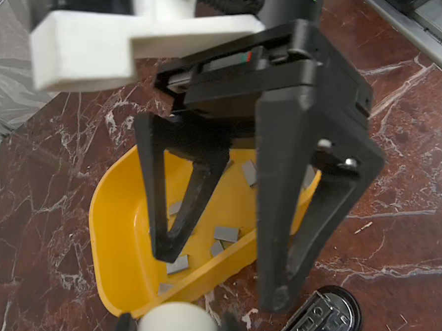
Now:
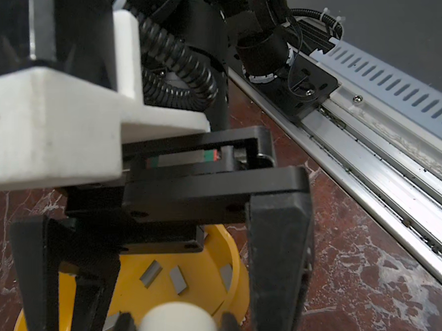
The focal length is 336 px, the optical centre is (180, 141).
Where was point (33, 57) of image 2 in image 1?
moved
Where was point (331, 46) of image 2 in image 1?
out of view
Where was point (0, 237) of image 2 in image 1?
[74, 128]
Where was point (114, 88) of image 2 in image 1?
moved
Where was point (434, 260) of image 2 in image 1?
out of view
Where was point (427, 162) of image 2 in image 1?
out of view
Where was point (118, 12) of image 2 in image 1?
moved
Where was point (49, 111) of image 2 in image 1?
moved
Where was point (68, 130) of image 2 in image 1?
moved
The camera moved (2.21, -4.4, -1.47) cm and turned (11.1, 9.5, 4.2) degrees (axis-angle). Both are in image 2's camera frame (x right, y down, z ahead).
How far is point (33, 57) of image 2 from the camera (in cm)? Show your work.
Match in image 1: it moved, so can't triangulate
Estimated depth ~ 6.0 cm
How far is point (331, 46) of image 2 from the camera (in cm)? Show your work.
Match in image 1: out of view, so can't triangulate
Estimated depth ~ 43.9 cm
